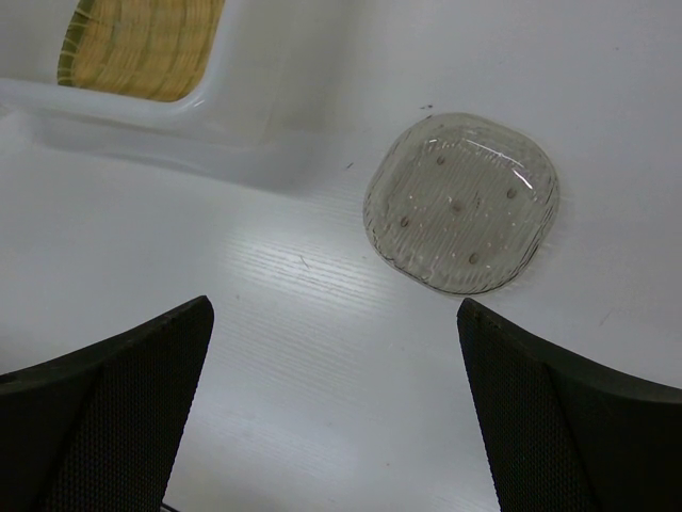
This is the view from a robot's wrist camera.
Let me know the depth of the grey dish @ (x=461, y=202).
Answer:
The camera is 350 mm from the grey dish @ (x=461, y=202).
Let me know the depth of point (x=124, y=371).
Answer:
The camera is 92 mm from point (x=124, y=371).
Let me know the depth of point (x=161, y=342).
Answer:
The camera is 109 mm from point (x=161, y=342).
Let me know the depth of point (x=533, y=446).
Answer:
The camera is 87 mm from point (x=533, y=446).
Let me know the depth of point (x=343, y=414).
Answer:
The camera is 346 mm from point (x=343, y=414).
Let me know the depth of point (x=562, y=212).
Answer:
The camera is 330 mm from point (x=562, y=212).
